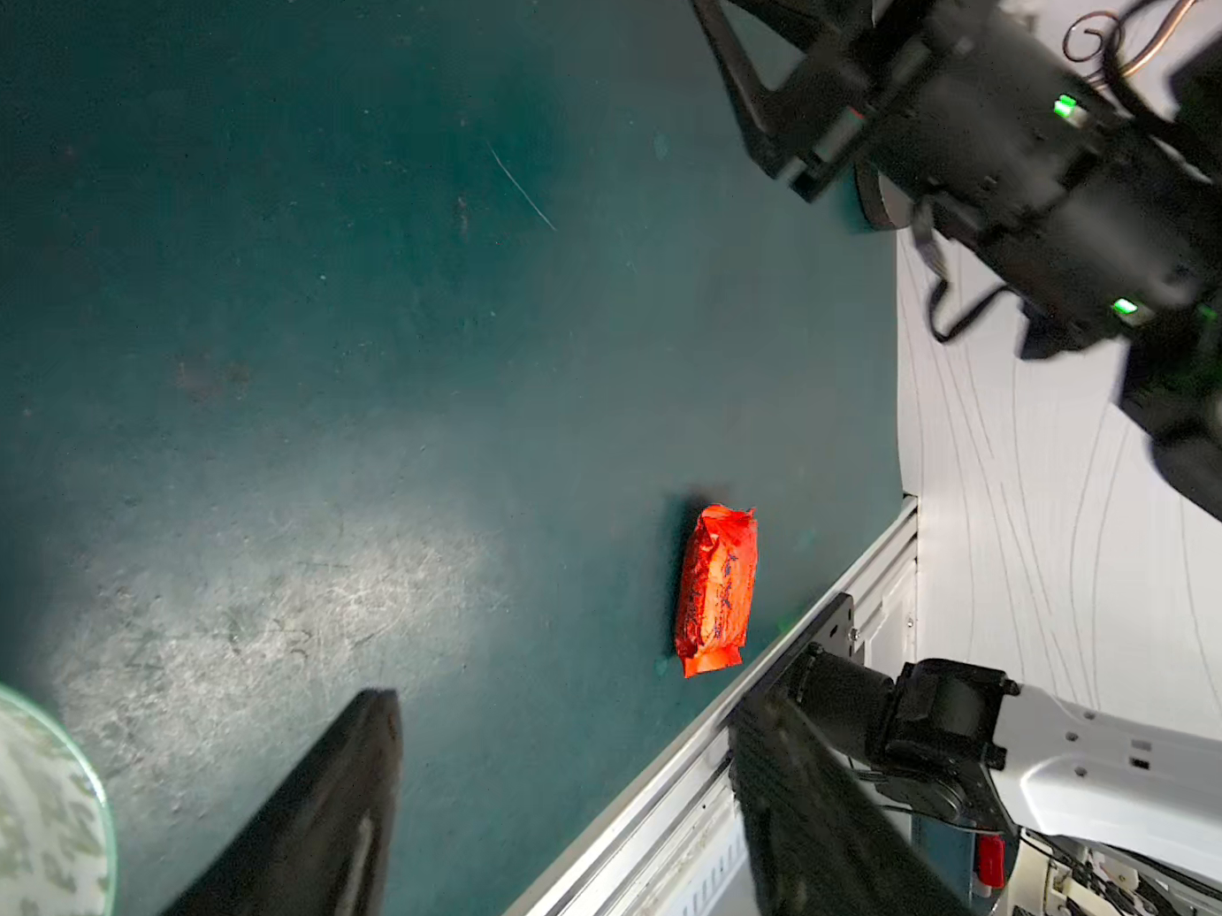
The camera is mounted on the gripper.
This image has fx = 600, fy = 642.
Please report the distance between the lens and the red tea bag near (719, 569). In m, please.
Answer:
0.34 m
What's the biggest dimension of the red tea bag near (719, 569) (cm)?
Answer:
9 cm
